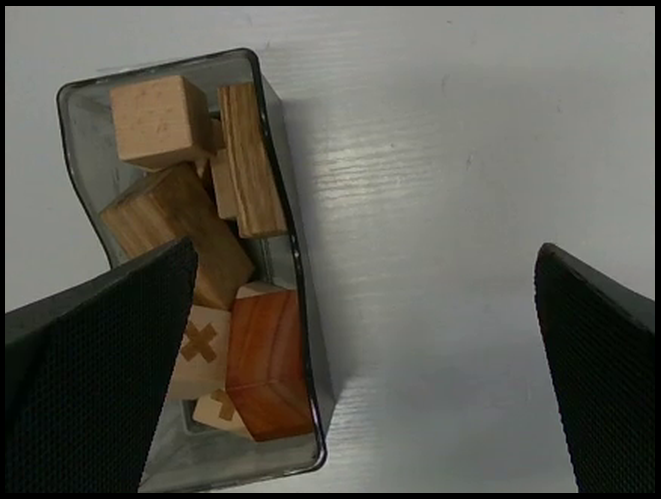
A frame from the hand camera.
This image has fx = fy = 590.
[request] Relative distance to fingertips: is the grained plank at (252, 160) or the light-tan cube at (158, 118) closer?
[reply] That's the grained plank.
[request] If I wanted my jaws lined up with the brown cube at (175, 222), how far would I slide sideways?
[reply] My estimate is 0.078 metres left.
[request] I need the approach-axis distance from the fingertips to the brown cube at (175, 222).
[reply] About 0.055 metres.
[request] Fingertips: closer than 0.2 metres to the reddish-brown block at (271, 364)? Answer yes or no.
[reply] Yes.
